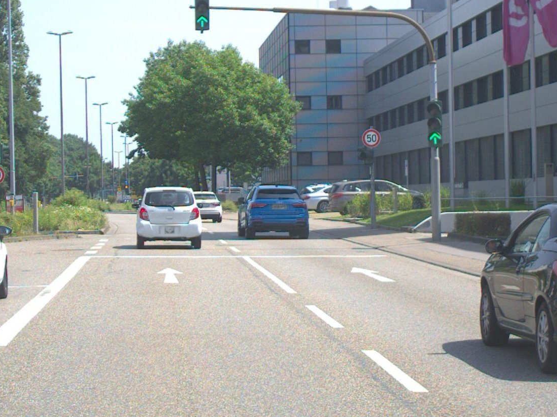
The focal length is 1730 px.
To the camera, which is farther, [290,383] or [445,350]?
[445,350]

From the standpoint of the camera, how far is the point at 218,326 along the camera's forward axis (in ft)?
60.7

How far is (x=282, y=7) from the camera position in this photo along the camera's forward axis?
42.8 metres

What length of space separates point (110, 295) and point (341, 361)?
31.0ft

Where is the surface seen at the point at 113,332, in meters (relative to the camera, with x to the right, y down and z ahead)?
(-1.70, 1.26, 17.77)

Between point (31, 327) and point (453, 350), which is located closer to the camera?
point (453, 350)

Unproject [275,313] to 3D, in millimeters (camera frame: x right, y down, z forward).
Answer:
(-37, 1238, 20556)

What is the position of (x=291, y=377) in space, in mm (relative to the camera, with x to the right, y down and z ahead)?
(102, 1338, 13773)

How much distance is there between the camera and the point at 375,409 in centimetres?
1173

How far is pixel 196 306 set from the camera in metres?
21.5

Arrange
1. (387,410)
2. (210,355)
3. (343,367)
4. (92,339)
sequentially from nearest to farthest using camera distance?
(387,410)
(343,367)
(210,355)
(92,339)

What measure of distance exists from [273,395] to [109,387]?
129cm

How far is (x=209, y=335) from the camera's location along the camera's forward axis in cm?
1745

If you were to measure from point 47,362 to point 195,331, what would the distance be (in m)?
3.24

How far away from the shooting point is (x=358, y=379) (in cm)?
1353

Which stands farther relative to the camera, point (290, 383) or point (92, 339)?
point (92, 339)

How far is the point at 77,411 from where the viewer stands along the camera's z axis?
38.6 feet

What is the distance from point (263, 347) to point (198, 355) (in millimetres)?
1038

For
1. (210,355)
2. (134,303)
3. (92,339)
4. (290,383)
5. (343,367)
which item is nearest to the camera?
(290,383)

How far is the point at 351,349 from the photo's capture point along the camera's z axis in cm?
1594

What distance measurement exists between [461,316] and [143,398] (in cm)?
849

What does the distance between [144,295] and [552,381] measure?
1114 centimetres

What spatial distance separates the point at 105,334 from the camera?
1759 centimetres
